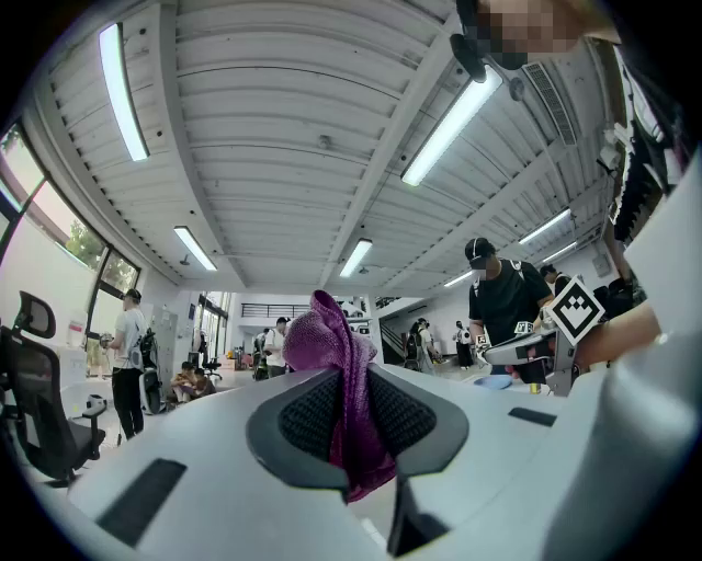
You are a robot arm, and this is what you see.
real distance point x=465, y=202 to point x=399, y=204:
42.2 in
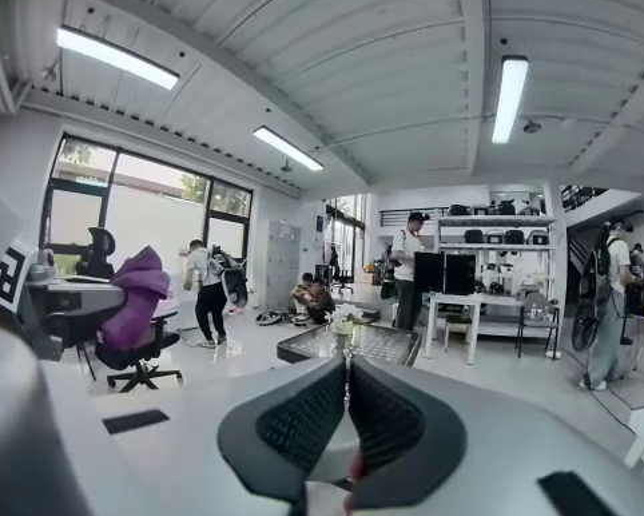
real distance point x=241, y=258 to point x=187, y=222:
50.0 in
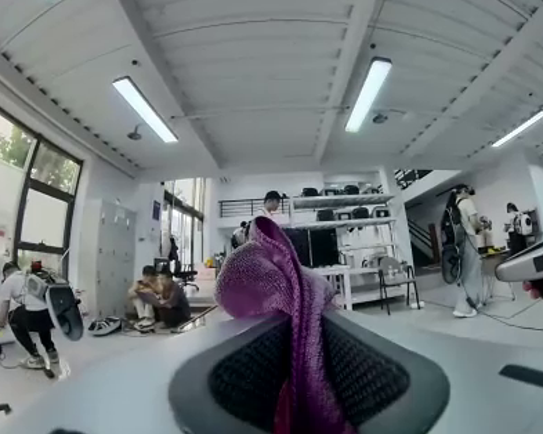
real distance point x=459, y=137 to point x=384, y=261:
119.0 in
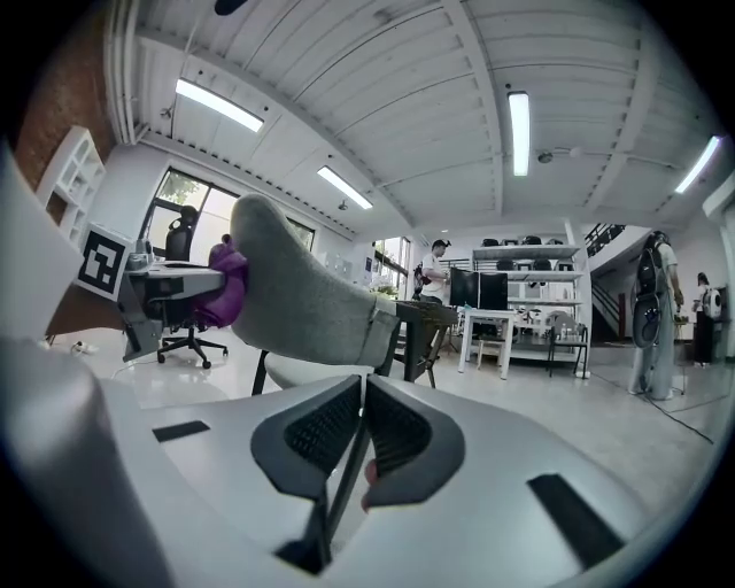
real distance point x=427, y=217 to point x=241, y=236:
165.0 in
